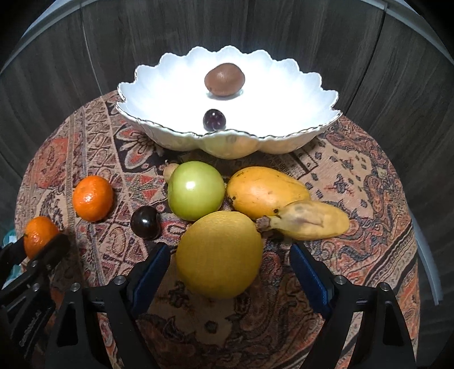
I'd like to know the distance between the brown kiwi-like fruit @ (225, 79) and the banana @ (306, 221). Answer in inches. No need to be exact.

9 inches.

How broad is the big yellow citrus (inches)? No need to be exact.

2 inches.

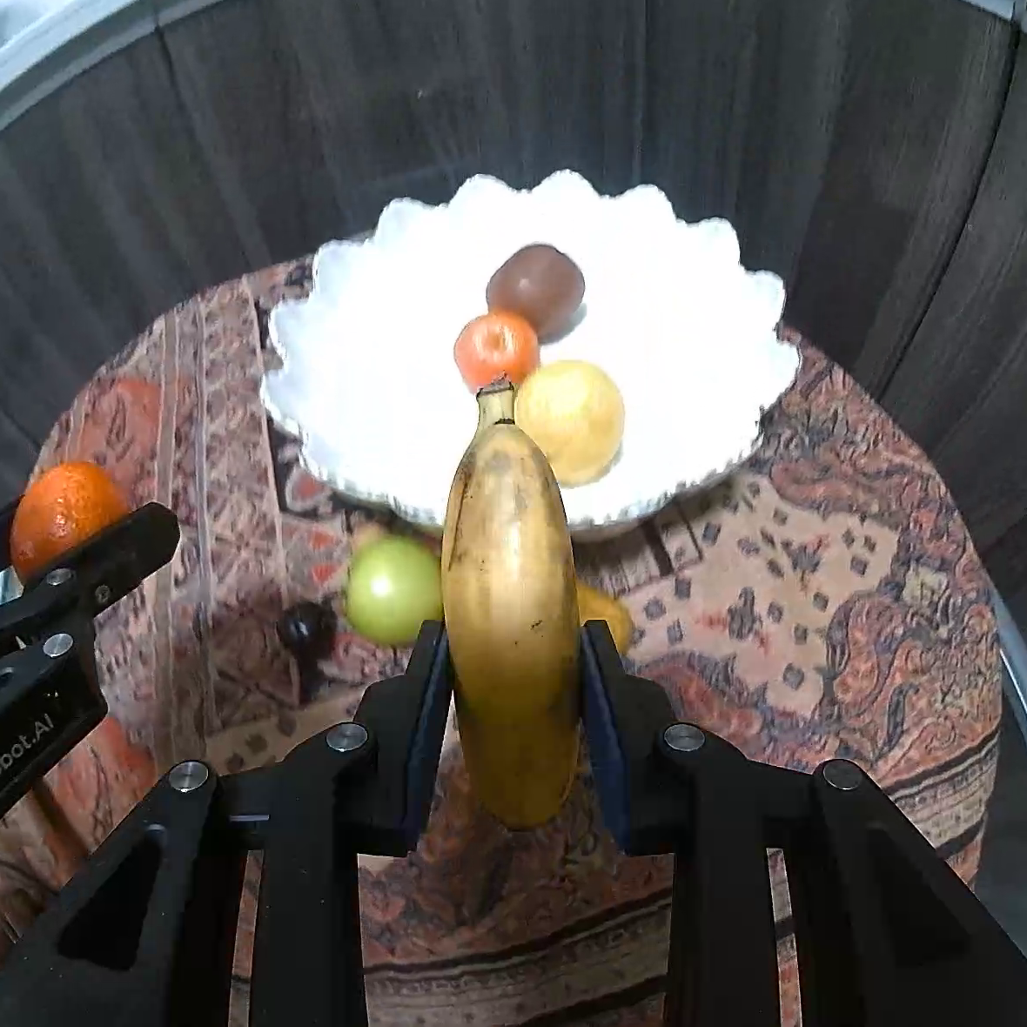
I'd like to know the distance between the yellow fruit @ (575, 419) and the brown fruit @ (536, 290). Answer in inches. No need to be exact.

4 inches.

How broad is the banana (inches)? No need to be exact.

1 inch.

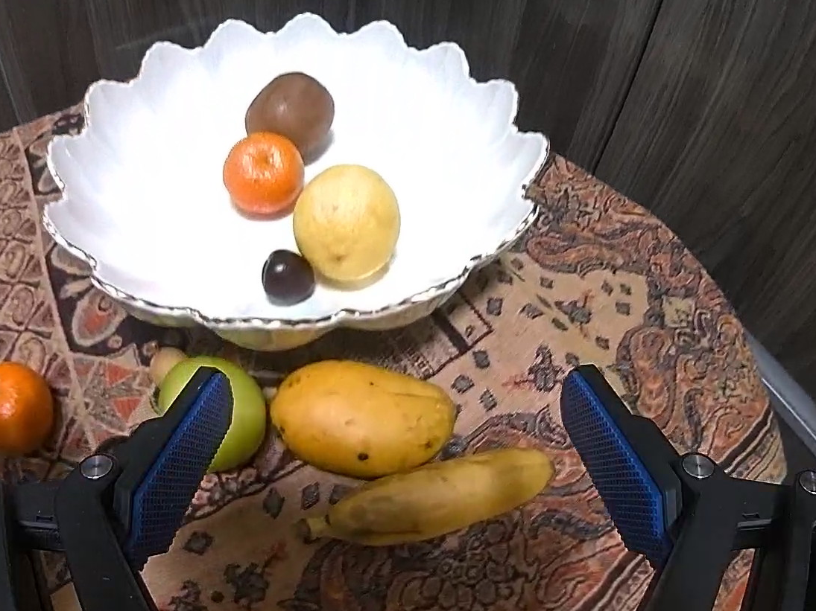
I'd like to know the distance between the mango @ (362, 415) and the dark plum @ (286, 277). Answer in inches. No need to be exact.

3 inches.

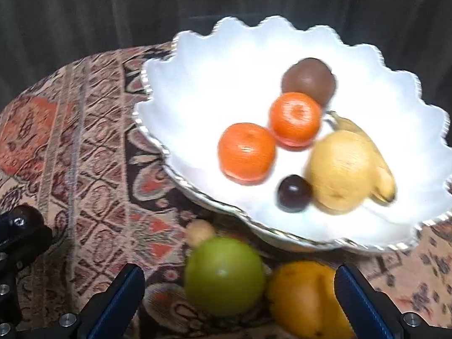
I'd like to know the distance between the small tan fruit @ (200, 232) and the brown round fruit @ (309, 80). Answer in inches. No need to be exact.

7 inches.

